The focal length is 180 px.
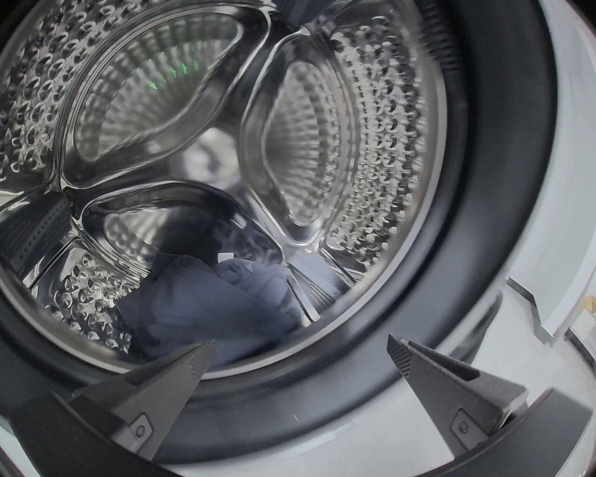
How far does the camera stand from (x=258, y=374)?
129 mm

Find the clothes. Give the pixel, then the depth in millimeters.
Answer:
(200, 310), 195 millimeters

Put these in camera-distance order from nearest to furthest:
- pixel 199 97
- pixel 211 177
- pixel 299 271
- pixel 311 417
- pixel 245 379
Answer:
1. pixel 311 417
2. pixel 245 379
3. pixel 199 97
4. pixel 211 177
5. pixel 299 271

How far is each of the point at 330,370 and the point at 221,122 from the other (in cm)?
30.5

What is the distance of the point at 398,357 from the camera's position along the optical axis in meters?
0.077

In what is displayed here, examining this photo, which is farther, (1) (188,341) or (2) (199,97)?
(2) (199,97)

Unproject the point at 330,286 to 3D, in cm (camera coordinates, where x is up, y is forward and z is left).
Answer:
(-7.3, 26.9, -4.9)

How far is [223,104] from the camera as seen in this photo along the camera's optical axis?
0.647ft

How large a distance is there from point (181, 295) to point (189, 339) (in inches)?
3.30

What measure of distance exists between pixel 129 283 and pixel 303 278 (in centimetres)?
30.5

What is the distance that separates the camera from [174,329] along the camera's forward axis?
15.5 centimetres

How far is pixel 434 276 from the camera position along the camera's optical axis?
11.1 cm

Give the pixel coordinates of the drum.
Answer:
(298, 142)

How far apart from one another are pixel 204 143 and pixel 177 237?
0.166 meters

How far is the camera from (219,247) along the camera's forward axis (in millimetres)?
342

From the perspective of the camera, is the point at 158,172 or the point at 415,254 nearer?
the point at 415,254

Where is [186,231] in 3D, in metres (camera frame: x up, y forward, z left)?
(0.014, 0.293, 0.197)

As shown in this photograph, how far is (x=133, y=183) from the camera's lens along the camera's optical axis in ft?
0.675

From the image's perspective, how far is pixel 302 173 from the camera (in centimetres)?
32.0
